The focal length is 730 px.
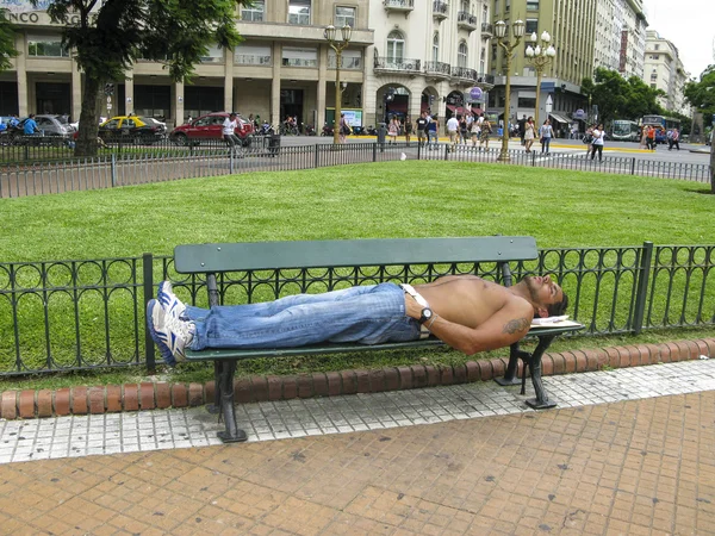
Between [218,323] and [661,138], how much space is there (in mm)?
57363

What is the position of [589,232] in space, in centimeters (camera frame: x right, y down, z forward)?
(341, -52, 1073)

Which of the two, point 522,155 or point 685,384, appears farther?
point 522,155

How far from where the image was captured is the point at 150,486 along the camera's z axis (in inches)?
152

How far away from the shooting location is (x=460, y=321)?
459 cm

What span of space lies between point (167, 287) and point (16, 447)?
1.25 meters

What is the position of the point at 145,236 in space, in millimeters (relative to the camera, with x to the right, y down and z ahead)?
(-2752, -411, 9492)

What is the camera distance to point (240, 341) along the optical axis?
4.30 meters

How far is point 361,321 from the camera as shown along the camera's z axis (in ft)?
14.6

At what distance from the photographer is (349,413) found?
15.9 ft

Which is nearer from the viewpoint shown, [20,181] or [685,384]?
[685,384]

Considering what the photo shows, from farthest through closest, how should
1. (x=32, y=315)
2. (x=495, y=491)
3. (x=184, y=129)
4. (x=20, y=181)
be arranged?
(x=184, y=129) > (x=20, y=181) > (x=32, y=315) > (x=495, y=491)

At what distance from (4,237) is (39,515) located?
668 cm

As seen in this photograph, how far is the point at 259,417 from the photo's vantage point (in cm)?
475

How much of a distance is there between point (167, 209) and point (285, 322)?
26.6 ft

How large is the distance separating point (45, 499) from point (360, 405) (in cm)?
207

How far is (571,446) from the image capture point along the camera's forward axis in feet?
14.8

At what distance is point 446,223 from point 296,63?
155ft

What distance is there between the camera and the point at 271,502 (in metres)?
3.74

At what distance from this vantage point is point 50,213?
11.1 m

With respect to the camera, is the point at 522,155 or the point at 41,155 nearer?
the point at 41,155

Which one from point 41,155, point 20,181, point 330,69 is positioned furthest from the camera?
point 330,69

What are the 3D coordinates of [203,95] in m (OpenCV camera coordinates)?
(-12.26, -13.68, 57.97)
